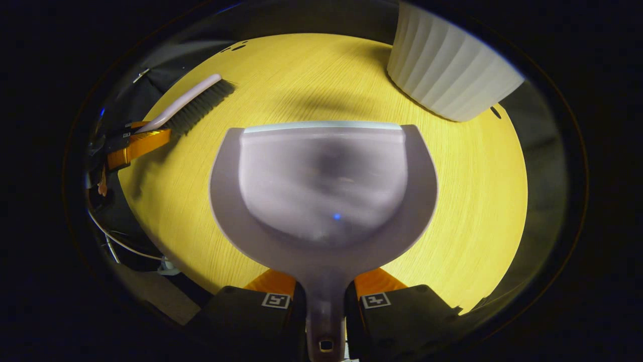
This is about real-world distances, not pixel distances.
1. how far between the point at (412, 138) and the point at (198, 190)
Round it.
approx. 25 cm
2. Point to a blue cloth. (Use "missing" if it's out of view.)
missing
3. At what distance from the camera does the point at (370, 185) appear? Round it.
approx. 14 cm
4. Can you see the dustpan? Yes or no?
yes
